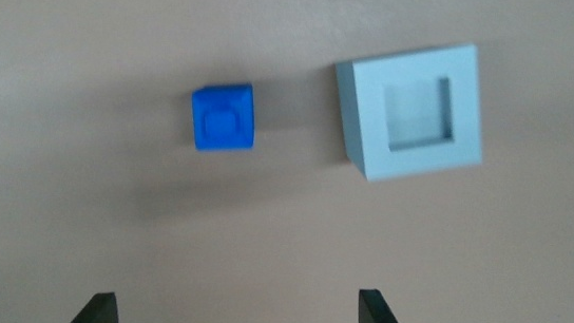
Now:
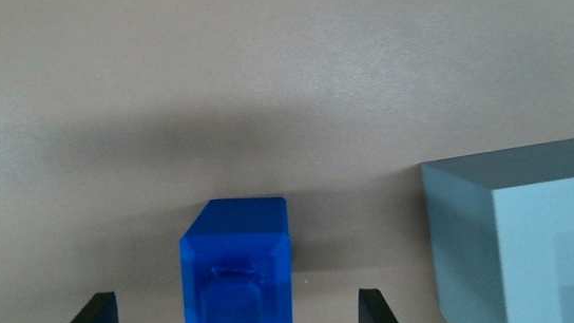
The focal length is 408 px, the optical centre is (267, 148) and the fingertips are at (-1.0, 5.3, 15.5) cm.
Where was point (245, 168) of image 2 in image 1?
[226, 66]
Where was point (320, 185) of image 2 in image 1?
[273, 77]
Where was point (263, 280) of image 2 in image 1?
[237, 112]
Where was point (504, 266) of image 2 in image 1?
[359, 104]
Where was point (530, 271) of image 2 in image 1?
[371, 107]
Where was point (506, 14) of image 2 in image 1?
out of view
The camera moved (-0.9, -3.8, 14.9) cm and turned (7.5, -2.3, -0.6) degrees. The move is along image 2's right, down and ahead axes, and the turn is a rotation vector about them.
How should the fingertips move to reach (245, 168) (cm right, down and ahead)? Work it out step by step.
Match in image 1: (226, 66)
Lens distortion: small
Corrected for the turn = (226, 66) rotated by (-7.5, 2.3, 0.6) degrees = (244, 120)
Parallax in y = 120 - 168 = -48 px
Pixels from centre = 120 - 148 = -28 px
Depth = (focal length · move down - pixels from centre · move ahead) / parallax = (408 · (-3.8) - (-28) · 14.9) / (-48) = (-1550.4 - (-417.2)) / (-48) = -1133.2 / (-48) = 23.6 cm
Right of the camera = (x - centre x) · depth / focal length = (245 - 267) · 23.6 / 408 = -1.3 cm
Down from the camera = (y - centre y) · depth / focal length = (168 - 148) · 23.6 / 408 = 1.2 cm
From the fingertips = (right, down, depth) - fingertips = (-1.3, 1.2, 23.6) - (-1.0, 5.3, 15.5) = (-0.3, -4.1, 8.1) cm
Would the fingertips close on that exact spot? no
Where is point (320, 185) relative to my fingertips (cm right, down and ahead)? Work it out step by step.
Match in image 1: (273, 77)
Lens distortion: small
Corrected for the turn = (273, 77) rotated by (-7.5, 2.3, 0.6) degrees = (290, 131)
Parallax in y = 131 - 185 = -54 px
Pixels from centre = 131 - 148 = -17 px
Depth = (focal length · move down - pixels from centre · move ahead) / parallax = (408 · (-3.8) - (-17) · 14.9) / (-54) = (-1550.4 - (-253.3)) / (-54) = -1297.1 / (-54) = 24.0 cm
Right of the camera = (x - centre x) · depth / focal length = (320 - 267) · 24.0 / 408 = 3.1 cm
Down from the camera = (y - centre y) · depth / focal length = (185 - 148) · 24.0 / 408 = 2.2 cm
From the fingertips = (right, down, depth) - fingertips = (3.1, 2.2, 24.0) - (-1.0, 5.3, 15.5) = (4.1, -3.1, 8.5) cm
Would the fingertips close on that exact spot? no
